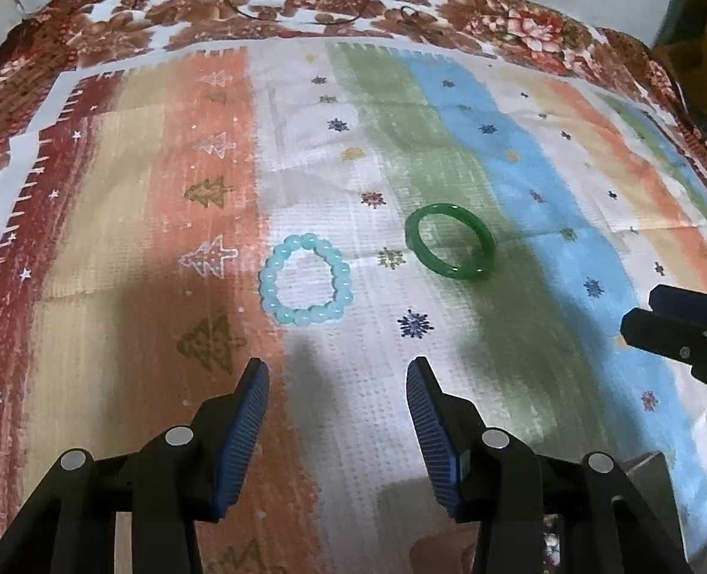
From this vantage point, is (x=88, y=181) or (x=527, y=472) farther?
(x=88, y=181)

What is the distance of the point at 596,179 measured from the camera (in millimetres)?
395

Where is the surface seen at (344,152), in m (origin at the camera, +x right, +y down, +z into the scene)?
(-0.008, -0.127, 0.334)

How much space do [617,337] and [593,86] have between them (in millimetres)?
738

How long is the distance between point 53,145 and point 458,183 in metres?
0.44

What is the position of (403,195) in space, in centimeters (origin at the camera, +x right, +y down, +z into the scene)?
(4.4, -8.0, 31.4)

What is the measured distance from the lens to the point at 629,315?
139mm

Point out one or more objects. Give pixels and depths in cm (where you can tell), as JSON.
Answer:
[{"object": "pale blue bead bracelet", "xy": [304, 278]}, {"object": "green bangle", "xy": [450, 239]}, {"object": "striped cloth", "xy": [138, 240], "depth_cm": 24.7}]

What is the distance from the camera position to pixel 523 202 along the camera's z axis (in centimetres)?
33.9

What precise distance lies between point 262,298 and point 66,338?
0.470 ft

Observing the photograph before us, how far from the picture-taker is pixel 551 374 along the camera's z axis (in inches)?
9.43

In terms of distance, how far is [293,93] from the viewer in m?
0.39

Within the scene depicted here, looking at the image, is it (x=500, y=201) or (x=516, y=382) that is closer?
(x=516, y=382)

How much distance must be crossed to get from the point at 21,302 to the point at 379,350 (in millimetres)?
272

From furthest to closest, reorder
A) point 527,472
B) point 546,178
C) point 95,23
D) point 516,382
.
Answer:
point 95,23 → point 546,178 → point 516,382 → point 527,472

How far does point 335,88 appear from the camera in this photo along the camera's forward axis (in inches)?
15.90

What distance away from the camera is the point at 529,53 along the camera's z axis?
0.66 meters

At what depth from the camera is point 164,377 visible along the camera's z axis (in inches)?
7.74
